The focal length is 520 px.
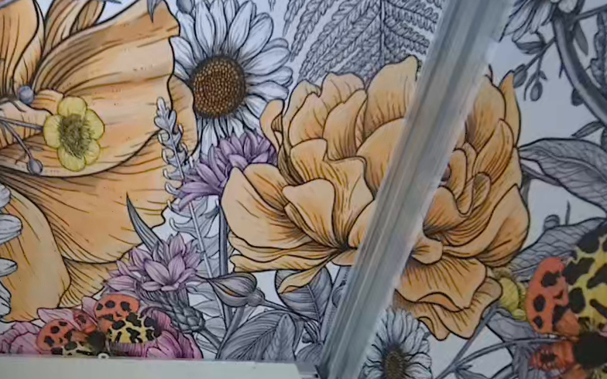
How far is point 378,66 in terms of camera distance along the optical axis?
0.573 m

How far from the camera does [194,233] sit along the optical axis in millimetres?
574

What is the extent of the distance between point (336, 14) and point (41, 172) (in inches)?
12.08

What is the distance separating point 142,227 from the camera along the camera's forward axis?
55.1 centimetres

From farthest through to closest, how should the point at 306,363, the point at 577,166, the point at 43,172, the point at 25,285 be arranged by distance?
the point at 306,363 > the point at 25,285 > the point at 43,172 > the point at 577,166

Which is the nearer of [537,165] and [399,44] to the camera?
[537,165]

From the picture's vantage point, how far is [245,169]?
22.31 inches

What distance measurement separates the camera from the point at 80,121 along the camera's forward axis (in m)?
0.491

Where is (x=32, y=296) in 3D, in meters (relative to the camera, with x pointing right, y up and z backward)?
(-0.304, -0.107, -0.536)

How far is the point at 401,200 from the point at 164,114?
10.25 inches

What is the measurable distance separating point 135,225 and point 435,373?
33.7cm

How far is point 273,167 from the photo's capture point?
576 mm

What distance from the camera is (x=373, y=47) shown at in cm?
56.4

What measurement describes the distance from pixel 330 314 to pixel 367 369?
77mm

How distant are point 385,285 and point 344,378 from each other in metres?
0.132

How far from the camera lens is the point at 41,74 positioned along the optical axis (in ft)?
1.524

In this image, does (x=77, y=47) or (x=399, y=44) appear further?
(x=399, y=44)

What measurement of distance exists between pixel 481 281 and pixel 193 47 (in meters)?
0.323

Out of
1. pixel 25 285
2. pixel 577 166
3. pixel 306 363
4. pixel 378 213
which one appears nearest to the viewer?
pixel 577 166

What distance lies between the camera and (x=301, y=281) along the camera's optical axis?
643 mm

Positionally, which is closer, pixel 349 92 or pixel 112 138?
pixel 112 138

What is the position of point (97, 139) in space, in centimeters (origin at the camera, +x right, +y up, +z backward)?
(-19.9, 4.9, -50.1)

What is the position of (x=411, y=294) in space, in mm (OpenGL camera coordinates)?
(111, -109, -607)
